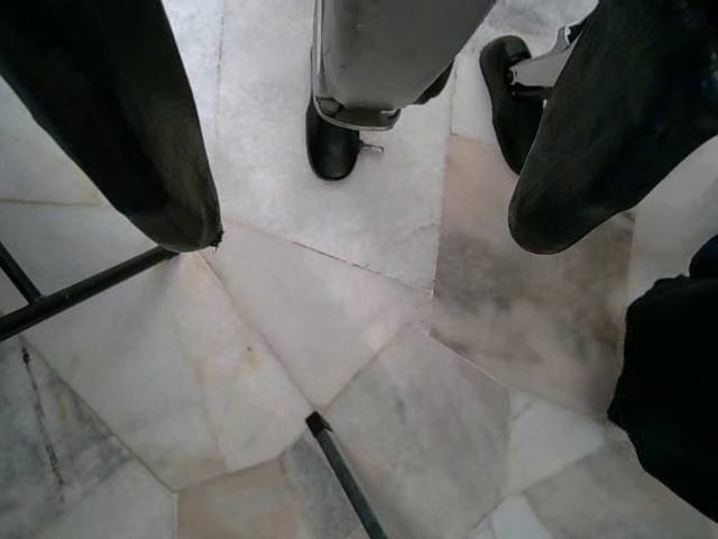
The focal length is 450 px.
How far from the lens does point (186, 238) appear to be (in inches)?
3.81

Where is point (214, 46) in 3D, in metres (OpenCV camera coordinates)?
(-0.181, -0.290, 0.556)

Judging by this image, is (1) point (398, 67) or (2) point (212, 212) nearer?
(2) point (212, 212)

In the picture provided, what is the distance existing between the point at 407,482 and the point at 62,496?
475 mm

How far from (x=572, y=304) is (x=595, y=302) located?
35mm

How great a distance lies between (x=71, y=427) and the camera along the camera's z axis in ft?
1.963

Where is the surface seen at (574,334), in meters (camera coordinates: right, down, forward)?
(0.317, 0.083, 0.653)

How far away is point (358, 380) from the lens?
0.621 m

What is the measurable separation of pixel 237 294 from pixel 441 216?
29.6 cm

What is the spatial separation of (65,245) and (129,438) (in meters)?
0.271

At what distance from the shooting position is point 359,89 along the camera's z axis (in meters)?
0.247

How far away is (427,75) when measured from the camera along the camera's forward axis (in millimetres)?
210

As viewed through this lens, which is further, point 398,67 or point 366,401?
point 366,401

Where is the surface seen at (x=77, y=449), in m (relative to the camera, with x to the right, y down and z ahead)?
(-0.382, 0.233, 0.600)

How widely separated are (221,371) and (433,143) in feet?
1.382

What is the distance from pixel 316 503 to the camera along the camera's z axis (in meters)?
0.627

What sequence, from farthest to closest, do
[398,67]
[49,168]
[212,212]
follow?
[49,168] > [398,67] > [212,212]

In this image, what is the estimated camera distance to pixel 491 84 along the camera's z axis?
0.593m

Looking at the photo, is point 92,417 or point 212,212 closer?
point 212,212

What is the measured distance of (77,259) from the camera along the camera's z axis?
57.2 centimetres

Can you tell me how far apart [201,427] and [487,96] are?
0.596 m

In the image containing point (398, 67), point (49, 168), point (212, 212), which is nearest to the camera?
point (212, 212)

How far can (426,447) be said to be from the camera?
2.099 feet
